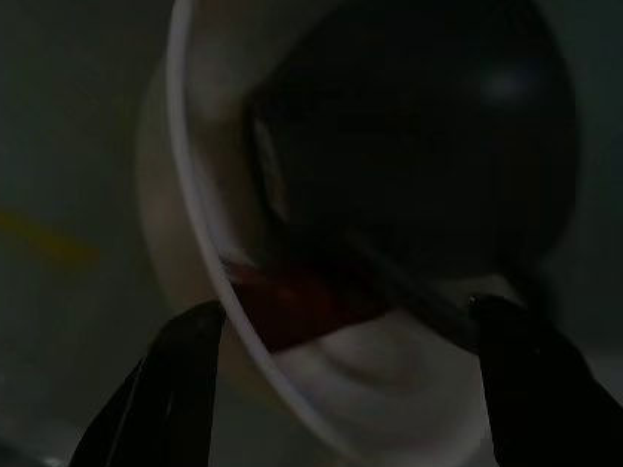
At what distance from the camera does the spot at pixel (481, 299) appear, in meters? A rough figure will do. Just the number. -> 0.10
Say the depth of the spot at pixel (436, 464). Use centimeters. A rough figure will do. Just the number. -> 12
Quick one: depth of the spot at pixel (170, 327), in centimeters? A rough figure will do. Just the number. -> 10
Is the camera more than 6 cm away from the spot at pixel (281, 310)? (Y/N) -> Y
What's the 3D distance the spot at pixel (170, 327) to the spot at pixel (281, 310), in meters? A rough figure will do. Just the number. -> 0.05
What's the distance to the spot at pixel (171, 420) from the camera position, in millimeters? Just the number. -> 80
